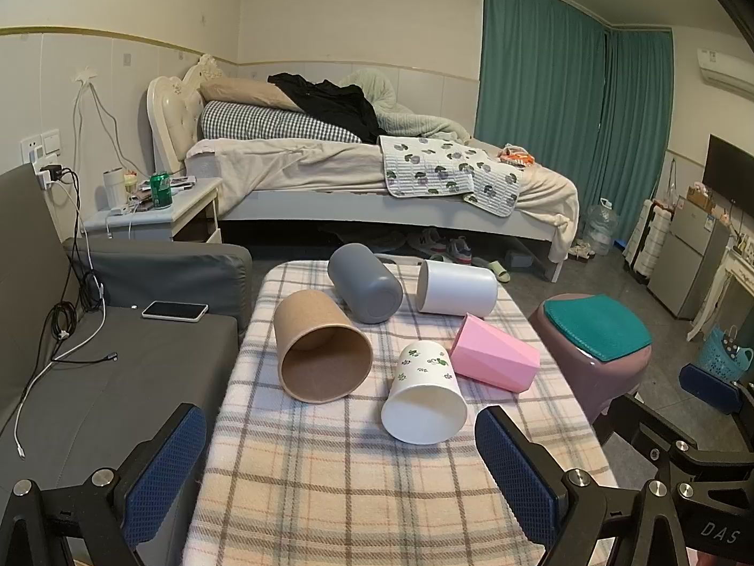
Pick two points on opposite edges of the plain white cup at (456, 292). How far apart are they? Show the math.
Real size ≈ 6.7 cm
Opposite edges: (454, 315), (460, 265)
Apparent size = √((460 - 454)² + (315 - 265)²) = 50 px
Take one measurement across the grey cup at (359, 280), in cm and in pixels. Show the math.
Real size ≈ 11.9 cm
Opposite edges: (334, 251), (391, 316)
Apparent size = √((391 - 334)² + (316 - 251)²) = 86 px
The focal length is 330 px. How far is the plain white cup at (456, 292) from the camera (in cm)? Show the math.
Depth = focal length × real size / apparent size = 330 × 6.7 / 50 = 44.2 cm
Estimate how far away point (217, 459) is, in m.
0.252
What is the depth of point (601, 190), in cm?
254.7
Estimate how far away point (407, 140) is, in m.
1.376
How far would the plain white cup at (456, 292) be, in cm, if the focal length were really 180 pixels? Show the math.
Depth = focal length × real size / apparent size = 180 × 6.7 / 50 = 24.1 cm
